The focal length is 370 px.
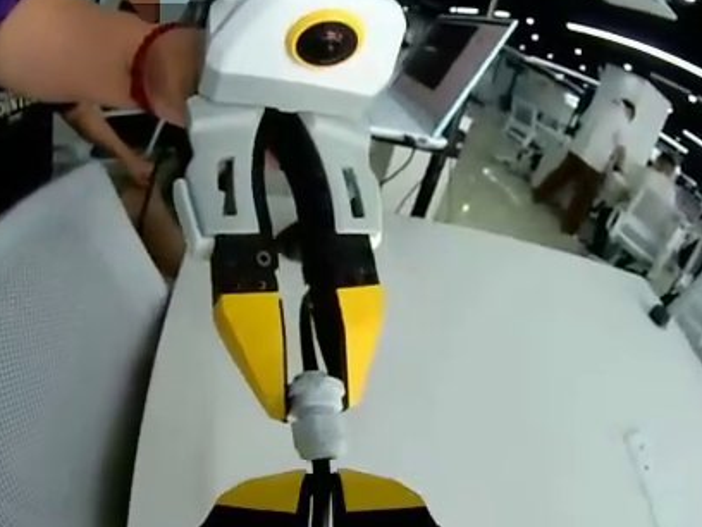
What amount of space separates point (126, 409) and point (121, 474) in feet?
0.199

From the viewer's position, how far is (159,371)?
28.0 centimetres

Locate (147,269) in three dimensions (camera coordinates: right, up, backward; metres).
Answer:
(-0.205, -0.003, -0.330)

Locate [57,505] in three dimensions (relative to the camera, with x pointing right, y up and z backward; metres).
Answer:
(-0.194, -0.161, -0.144)

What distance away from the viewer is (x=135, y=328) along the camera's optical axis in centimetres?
29.8

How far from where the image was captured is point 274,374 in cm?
12.0

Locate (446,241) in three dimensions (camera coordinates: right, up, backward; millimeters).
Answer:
(163, 38, -608)

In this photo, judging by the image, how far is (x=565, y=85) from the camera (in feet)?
13.770

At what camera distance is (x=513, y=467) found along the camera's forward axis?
296mm

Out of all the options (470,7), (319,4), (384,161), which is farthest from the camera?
(470,7)

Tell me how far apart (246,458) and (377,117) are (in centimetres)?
52.0

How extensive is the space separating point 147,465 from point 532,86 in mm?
5924

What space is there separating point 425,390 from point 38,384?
1.128 ft

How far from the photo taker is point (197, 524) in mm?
191

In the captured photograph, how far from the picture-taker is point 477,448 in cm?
30.6

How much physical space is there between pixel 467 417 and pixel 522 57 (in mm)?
5990

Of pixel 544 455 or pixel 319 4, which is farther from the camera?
pixel 544 455

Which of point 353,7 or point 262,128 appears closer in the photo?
point 353,7

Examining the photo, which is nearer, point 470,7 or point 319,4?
point 319,4

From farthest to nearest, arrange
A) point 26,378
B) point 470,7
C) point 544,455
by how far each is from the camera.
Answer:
1. point 470,7
2. point 544,455
3. point 26,378

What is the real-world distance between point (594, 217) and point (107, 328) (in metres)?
3.946

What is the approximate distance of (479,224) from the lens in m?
2.674

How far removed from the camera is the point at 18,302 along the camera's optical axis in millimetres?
172
